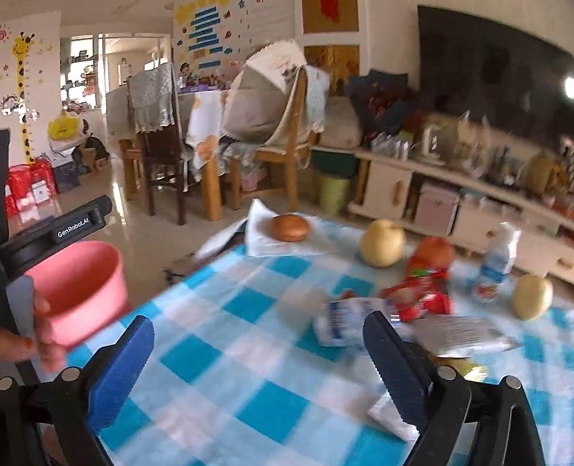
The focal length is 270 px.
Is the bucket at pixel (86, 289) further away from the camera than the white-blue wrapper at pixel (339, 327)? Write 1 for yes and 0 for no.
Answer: 1
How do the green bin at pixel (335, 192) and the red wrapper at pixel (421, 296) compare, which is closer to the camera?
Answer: red wrapper
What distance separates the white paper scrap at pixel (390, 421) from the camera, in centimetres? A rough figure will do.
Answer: 20
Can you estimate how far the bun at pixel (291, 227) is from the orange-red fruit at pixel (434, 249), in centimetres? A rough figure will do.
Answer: 26
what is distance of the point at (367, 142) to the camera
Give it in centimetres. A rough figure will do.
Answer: 147
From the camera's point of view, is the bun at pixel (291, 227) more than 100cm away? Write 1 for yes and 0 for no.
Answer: 0
